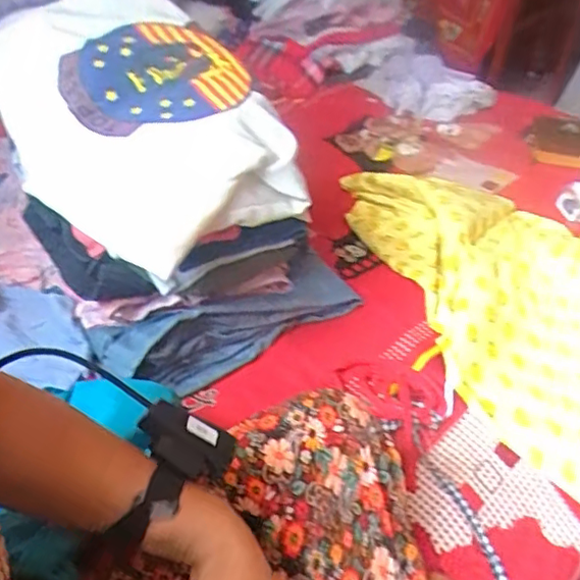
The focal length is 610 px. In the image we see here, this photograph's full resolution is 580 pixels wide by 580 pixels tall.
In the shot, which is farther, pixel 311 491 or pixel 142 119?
pixel 142 119

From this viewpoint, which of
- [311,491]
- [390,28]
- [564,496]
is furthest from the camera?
[390,28]

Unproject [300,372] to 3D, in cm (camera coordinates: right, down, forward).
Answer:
(1.3, 10.4, 76.9)

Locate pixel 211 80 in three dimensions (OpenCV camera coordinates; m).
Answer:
(-0.098, -0.263, 0.773)

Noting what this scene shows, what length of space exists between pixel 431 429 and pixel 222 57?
1.733 feet

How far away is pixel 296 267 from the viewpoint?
0.860 metres

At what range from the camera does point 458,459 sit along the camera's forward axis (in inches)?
26.93

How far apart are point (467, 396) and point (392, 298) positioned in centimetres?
22.2

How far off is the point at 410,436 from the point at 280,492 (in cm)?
25.6

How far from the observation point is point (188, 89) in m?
0.748

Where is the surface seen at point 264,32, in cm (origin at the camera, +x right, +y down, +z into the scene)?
(-6.6, -67.1, 160.9)

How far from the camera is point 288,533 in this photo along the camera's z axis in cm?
47.8

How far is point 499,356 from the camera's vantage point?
790mm

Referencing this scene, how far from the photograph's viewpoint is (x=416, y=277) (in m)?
0.914

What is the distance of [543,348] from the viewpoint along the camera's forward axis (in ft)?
2.662

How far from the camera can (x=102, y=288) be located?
2.415 feet

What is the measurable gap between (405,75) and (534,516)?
114.5 centimetres

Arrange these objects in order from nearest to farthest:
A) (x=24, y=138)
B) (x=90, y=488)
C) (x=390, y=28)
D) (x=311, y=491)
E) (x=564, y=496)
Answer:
(x=90, y=488) < (x=311, y=491) < (x=564, y=496) < (x=24, y=138) < (x=390, y=28)

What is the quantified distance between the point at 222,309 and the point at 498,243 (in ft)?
1.501

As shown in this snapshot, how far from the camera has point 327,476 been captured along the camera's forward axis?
501 mm

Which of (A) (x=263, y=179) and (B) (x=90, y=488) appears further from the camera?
(A) (x=263, y=179)

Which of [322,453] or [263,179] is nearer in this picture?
[322,453]

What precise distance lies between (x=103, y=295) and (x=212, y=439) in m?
0.364
